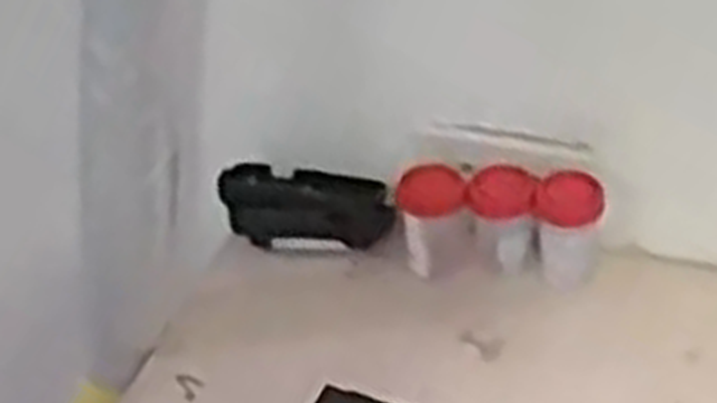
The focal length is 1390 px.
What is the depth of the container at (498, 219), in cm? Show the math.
Edges: (503, 163), (500, 272)
True size: about 7.1 cm
Size in pixels = sqrt((503 - 500)^2 + (272 - 163)^2) = 109 px
Distance from the camera = focal length * true size / size in pixels = 1390 * 7.1 / 109 = 90.5 cm
